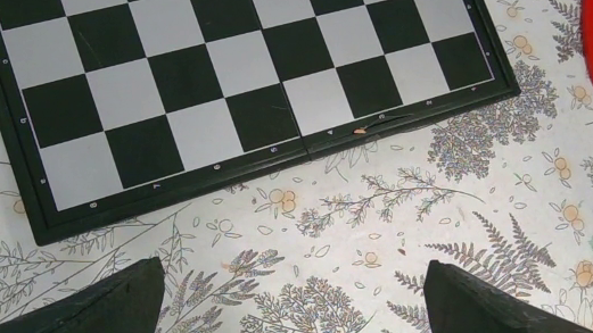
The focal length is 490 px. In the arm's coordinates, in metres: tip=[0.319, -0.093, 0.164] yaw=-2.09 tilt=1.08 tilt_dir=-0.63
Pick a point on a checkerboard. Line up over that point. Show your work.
Checkerboard: at (204, 53)
Where the gripper would land: (245, 291)
Gap right in the picture ≈ -0.031 m
Gap up in the picture ≈ 0.138 m
Picture right, in the arm's axes = (cos(yaw), sin(yaw)) = (cos(-2.09), sin(-2.09)) = (-0.496, -0.868)
Picture up, in the arm's axes = (-sin(yaw), cos(yaw)) = (0.868, -0.496)
Move = gap right × picture right + gap up × picture up = -0.031 × (-0.496, -0.868) + 0.138 × (0.868, -0.496) = (0.135, -0.042) m
Target = tip + move = (0.319, -0.093) + (0.135, -0.042) = (0.454, -0.135) m
Distance to move = √(0.135² + (-0.042)²) = 0.141 m
Lined up before moving (within 0.02 m)? 0.141 ≥ 0.02, so no
